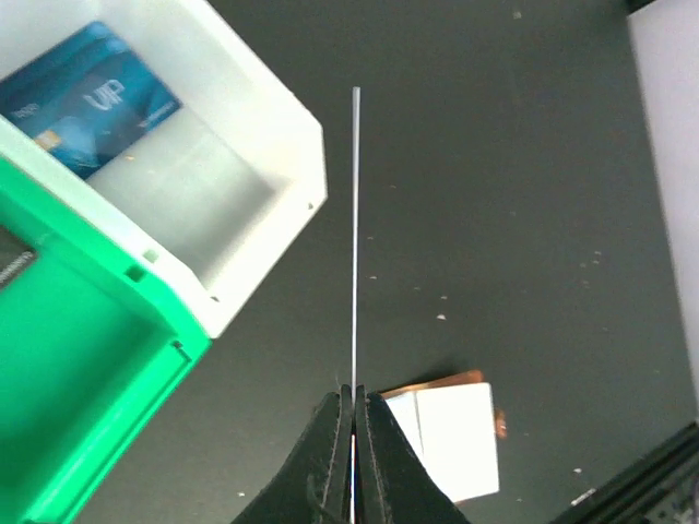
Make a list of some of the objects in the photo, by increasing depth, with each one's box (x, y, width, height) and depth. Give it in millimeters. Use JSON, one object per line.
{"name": "green plastic box", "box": [0, 157, 211, 367], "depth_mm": 233}
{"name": "blue bank card", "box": [0, 22, 181, 157], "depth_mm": 241}
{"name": "white plastic box", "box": [0, 0, 327, 337], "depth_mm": 281}
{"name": "white plastic box", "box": [387, 383, 112, 120], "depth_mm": 348}
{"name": "brown leather wallet", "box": [381, 370, 126, 69], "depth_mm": 383}
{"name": "white plastic box", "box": [629, 0, 70, 398], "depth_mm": 695}

